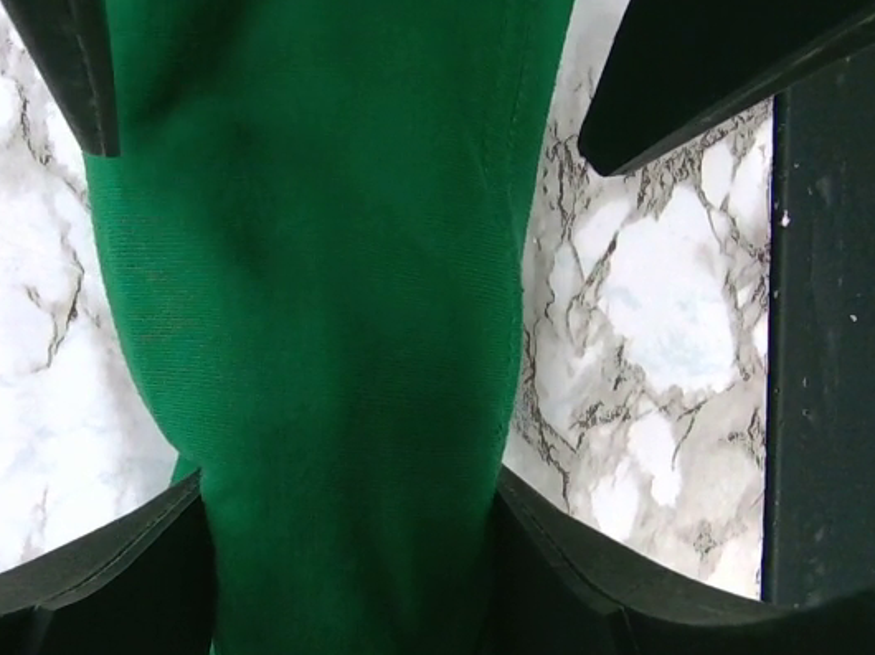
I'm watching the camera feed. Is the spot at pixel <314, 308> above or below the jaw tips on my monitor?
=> above
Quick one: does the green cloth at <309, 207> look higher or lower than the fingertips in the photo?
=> higher
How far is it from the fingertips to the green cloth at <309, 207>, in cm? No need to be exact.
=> 7
